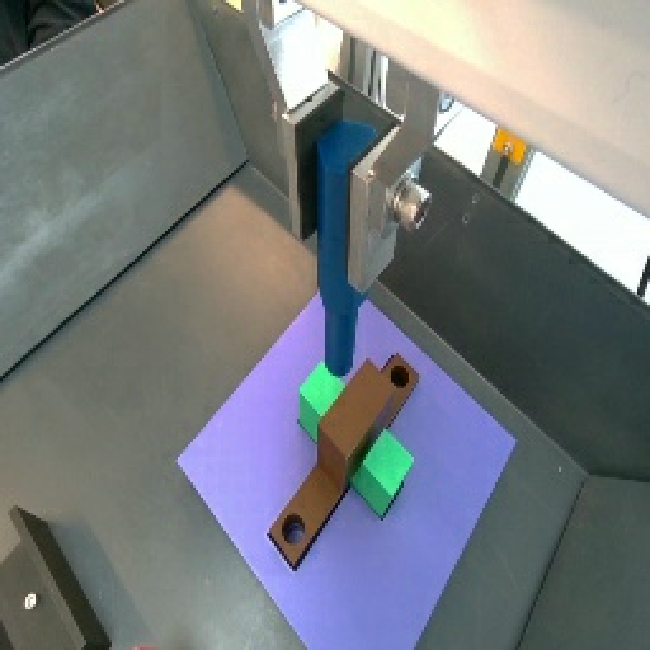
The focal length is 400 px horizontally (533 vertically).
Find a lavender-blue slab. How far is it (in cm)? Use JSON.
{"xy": [366, 580], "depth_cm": 32.8}
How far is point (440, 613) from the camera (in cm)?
36.7
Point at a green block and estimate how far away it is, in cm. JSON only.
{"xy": [384, 468], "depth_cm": 31.1}
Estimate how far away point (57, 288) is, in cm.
47.6
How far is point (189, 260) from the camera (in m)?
0.530
